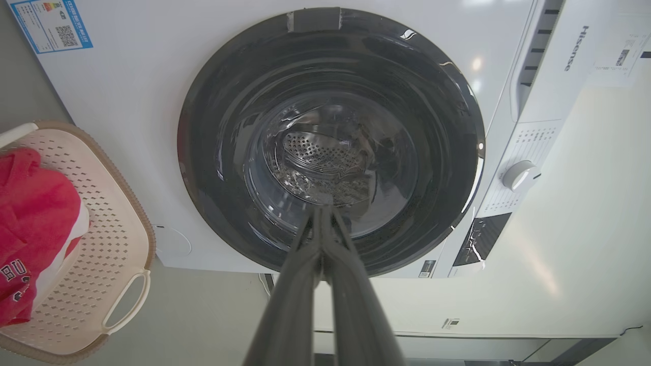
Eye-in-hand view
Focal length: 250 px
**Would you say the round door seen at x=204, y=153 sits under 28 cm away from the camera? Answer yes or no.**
No.

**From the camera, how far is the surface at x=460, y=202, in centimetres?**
40.8 cm.

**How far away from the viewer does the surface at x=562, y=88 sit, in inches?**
12.9 in.

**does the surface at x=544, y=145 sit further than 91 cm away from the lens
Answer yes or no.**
No.

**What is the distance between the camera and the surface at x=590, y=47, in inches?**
11.5 in.

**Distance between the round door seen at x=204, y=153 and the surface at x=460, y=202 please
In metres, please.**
0.425 m.

